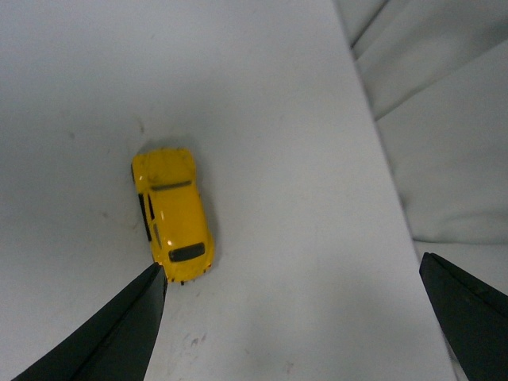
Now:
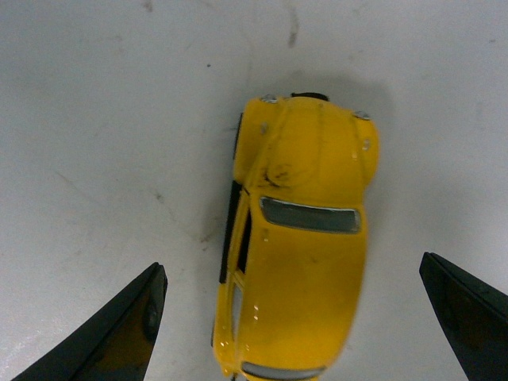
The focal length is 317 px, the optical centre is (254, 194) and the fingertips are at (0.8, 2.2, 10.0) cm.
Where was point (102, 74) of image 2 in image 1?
[58, 171]
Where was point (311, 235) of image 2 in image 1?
[173, 191]
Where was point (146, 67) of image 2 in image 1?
[78, 161]
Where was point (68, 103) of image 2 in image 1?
[45, 189]
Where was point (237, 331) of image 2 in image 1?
[161, 242]
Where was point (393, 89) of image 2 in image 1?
[194, 135]
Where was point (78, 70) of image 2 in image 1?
[45, 173]
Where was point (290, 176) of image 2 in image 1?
[159, 176]
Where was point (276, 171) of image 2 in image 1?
[152, 176]
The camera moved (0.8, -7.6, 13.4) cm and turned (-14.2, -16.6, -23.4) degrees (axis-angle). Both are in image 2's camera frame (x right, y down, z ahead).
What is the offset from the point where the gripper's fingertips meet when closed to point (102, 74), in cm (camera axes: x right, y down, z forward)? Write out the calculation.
Match in image 1: (58, 171)
Lens distortion: small
Without the rotation = (58, 171) rotated by (14.2, 16.6, 23.4) degrees = (196, 42)
Parallax in x = 196 - 102 = 94 px
Pixels from centre = 196 - 254 = -58 px
Depth = (focal length × move right - pixels from centre × move ahead) / parallax = (317 × 0.8 - (-58) × 13.4) / 94 = (253.6 - (-777.2)) / 94 = 1030.8 / 94 = 11.0 cm
Right of the camera = (x - centre x) × depth / focal length = (102 - 254) × 11.0 / 317 = -5.3 cm
Down from the camera = (y - centre y) × depth / focal length = (74 - 194) × 11.0 / 317 = -4.2 cm
Offset = (right, down, depth) - fingertips = (-5.3, -4.2, 11.0) - (0.8, 2.2, 10.0) = (-6.1, -6.4, 1.0) cm
Between the fingers? no
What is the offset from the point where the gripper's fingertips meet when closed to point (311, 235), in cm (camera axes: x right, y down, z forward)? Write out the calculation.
Match in image 1: (173, 191)
Lens distortion: small
Without the rotation = (173, 191) rotated by (14.2, 16.6, 23.4) degrees = (287, 99)
Parallax in y = 99 - 235 = -136 px
Pixels from centre = 99 - 194 = -95 px
Depth = (focal length × move down - pixels from centre × move ahead) / parallax = (317 × (-7.6) - (-95) × 13.4) / (-136) = (-2409.2 - (-1273)) / (-136) = -1136.2 / (-136) = 8.4 cm
Right of the camera = (x - centre x) × depth / focal length = (311 - 254) × 8.4 / 317 = 1.5 cm
Down from the camera = (y - centre y) × depth / focal length = (235 - 194) × 8.4 / 317 = 1.1 cm
Offset = (right, down, depth) - fingertips = (1.5, 1.1, 8.4) - (0.8, 2.2, 10.0) = (0.7, -1.1, -1.6) cm
Between the fingers? no
